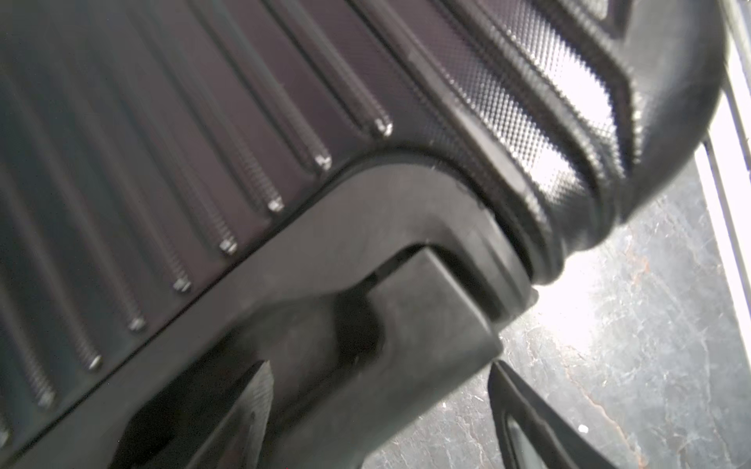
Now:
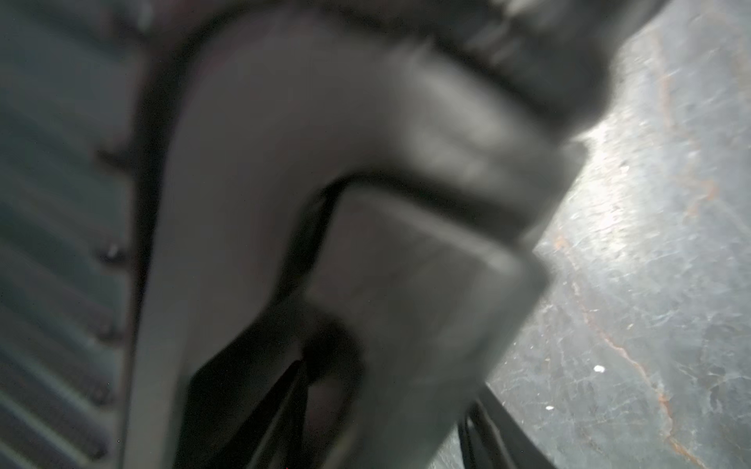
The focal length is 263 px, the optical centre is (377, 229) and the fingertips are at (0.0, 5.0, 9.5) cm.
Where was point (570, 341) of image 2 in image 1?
[555, 397]
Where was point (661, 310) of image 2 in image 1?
[626, 368]
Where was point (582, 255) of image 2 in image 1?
[560, 311]
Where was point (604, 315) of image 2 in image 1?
[582, 370]
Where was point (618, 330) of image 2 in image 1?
[595, 386]
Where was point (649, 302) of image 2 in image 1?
[616, 359]
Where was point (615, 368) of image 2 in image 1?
[597, 428]
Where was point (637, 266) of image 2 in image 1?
[603, 325]
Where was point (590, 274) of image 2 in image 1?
[567, 330]
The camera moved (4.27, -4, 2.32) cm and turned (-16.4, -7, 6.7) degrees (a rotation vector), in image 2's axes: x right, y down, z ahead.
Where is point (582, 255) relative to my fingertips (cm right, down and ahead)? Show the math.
Same point in image 1: (560, 311)
Lens distortion: small, but non-square pixels can throw off triangulation
Estimated depth ≈ 22.4 cm
Right of the camera = (x - centre x) × depth / focal length = (582 - 377) × 22.4 / 263 = 17.5 cm
Down from the camera = (y - centre y) × depth / focal length = (255 - 229) × 22.4 / 263 = 2.2 cm
From the fingertips = (right, down, depth) - fingertips = (17.5, 2.2, 22.4) - (0.0, 5.0, 9.5) = (17.5, -2.8, 12.9) cm
Between the fingers? no
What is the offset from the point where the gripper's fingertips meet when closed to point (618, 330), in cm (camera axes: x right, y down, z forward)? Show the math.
Same point in image 1: (595, 386)
Lens distortion: small
Corrected for the turn = (595, 386) rotated by (16.4, 7, -6.7) degrees = (639, 281)
Disparity in y = 281 - 330 = -49 px
Pixels from centre = 281 - 229 = 52 px
Depth = (focal length × move down - pixels from centre × move ahead) / disparity = (263 × (-4) - 52 × 2.32) / (-49) = (-1052 - 120.64) / (-49) = -1172.64 / (-49) = 23.9 cm
Right of the camera ≈ 22.0 cm
Down from the camera ≈ 8.7 cm
From the fingertips = (right, down, depth) - fingertips = (22.0, 8.7, 23.9) - (0.0, 5.0, 9.5) = (22.0, 3.7, 14.4) cm
Between the fingers? no
